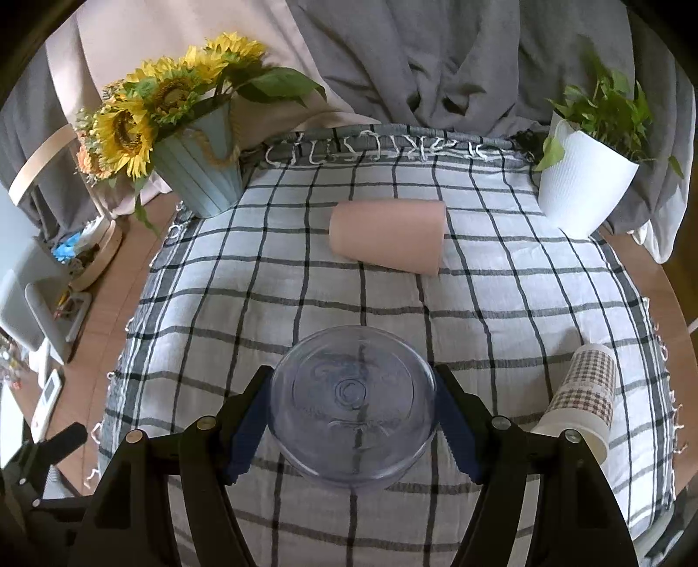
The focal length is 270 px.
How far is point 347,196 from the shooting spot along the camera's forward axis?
347 millimetres

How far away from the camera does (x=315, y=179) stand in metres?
0.38

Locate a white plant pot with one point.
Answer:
(580, 187)

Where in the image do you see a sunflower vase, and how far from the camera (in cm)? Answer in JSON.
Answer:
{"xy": [196, 174], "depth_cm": 28.8}

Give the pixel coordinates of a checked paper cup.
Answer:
[580, 401]

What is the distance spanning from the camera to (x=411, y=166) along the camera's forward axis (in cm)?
37.6

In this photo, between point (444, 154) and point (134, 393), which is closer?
point (134, 393)

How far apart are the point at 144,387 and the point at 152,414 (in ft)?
0.11

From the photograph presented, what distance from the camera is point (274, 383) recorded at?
102 mm

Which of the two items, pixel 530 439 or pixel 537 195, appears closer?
pixel 530 439

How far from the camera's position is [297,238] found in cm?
31.1

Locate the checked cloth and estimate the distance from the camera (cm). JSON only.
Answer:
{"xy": [392, 305], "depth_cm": 24.8}

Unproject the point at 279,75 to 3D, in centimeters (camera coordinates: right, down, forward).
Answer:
(-9.8, -29.9, 25.5)

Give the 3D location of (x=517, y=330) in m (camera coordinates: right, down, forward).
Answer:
(0.156, 0.030, 0.220)

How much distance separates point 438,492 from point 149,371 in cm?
30.6

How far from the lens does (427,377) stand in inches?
4.04

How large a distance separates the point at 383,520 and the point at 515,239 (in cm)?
32.4

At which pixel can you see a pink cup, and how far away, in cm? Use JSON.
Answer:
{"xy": [388, 240], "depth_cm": 23.1}

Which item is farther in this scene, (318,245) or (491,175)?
(491,175)

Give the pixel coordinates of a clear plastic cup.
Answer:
(352,401)

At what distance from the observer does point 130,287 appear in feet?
1.02

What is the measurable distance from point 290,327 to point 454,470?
190 mm

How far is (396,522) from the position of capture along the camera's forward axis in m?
0.15
